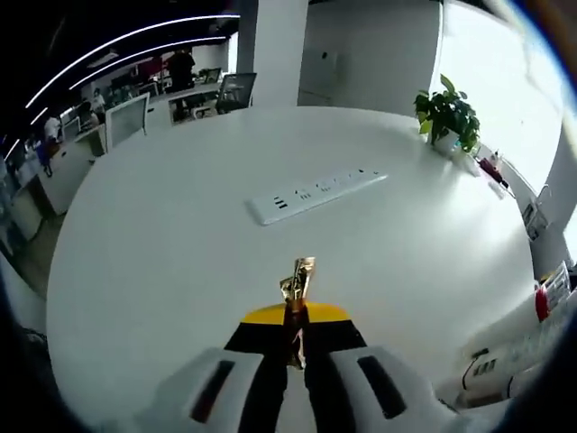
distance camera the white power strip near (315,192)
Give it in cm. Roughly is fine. ~31 cm
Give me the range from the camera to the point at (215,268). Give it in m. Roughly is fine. ~0.20 m
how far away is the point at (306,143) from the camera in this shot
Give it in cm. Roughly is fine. ~45 cm
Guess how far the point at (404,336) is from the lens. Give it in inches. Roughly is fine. ~6 in
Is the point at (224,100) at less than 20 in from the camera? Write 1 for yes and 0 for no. 0
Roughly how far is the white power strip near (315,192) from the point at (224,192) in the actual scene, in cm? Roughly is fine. ~15 cm
